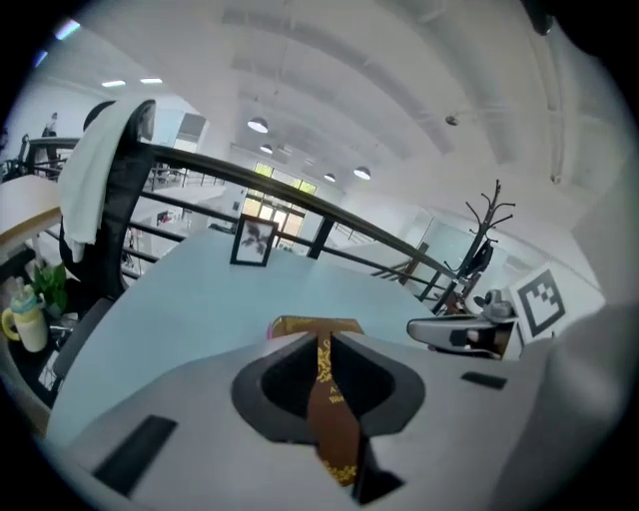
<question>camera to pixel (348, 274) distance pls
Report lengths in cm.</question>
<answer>74.2 centimetres</answer>
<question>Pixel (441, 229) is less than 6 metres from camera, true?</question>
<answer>yes</answer>
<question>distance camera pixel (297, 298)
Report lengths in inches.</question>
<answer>16.0 inches</answer>
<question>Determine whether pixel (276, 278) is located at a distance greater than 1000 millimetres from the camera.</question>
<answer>no</answer>
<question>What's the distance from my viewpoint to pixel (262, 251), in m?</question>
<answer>0.443 metres</answer>
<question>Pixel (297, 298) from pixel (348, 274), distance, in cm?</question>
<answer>39.5 centimetres</answer>
